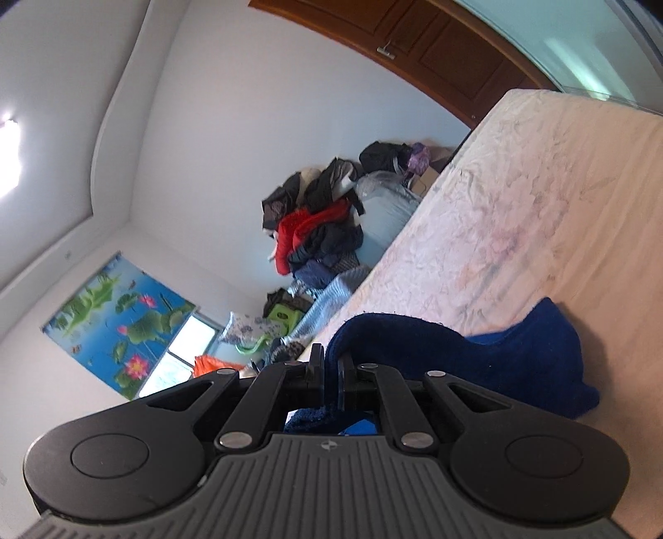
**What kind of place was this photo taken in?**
It was taken indoors, in what looks like a bedroom.

**What distance is the surface at (242, 111) from the camera at?**
Approx. 218 centimetres

**Give me the range from the camera to the surface at (406, 86).**
Approx. 187 centimetres

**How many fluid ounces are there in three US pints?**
Three US pints is 48 US fluid ounces.

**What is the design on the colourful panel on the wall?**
It shows pink flowers and green leaves on a blue background.

**Estimate depth: the bed at (518, 199).**
Approx. 35 centimetres

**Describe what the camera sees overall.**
The view is tilted and shows a room with pale walls, wooden cupboard doors and a big heap of clothes and other things. A dark blue piece of fabric lies on a wide, pale surface near a black gripper at the bottom of the picture. A bright light is at the left edge, and there is a window beside a colourful picture.

